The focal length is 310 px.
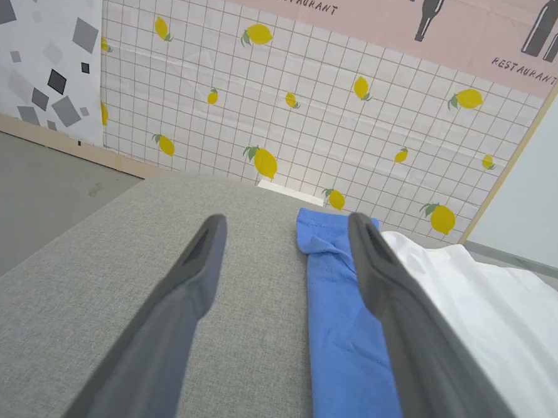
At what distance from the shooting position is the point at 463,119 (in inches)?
33.00

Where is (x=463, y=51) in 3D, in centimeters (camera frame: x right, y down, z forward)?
(47.1, -40.3, 76.9)

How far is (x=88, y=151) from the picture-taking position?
3.597ft

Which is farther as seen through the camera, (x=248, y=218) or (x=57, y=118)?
(x=57, y=118)

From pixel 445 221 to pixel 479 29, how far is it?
21.27 inches

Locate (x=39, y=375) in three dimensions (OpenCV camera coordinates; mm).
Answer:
(-153, 107, 190)

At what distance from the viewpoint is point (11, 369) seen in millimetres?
189

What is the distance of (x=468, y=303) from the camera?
0.35 metres

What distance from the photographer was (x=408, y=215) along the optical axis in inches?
39.03

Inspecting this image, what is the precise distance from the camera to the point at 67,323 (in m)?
0.22

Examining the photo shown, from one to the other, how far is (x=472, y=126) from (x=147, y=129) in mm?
988

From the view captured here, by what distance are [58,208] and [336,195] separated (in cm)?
84.6

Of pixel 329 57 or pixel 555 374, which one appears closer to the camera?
pixel 555 374

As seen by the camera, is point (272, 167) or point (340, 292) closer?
point (340, 292)

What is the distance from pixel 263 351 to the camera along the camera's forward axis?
0.787ft

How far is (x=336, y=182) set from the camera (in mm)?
985

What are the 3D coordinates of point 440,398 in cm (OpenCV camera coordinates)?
(3.2, 3.8, 6.2)

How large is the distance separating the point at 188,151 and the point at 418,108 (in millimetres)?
718

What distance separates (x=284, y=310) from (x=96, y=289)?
0.16 m

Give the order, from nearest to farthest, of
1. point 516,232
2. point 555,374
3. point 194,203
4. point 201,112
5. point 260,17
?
point 555,374, point 194,203, point 260,17, point 201,112, point 516,232

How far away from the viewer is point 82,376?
19.6 centimetres

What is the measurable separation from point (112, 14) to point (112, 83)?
7.83 inches

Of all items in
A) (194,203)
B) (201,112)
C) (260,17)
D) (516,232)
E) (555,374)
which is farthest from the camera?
(516,232)
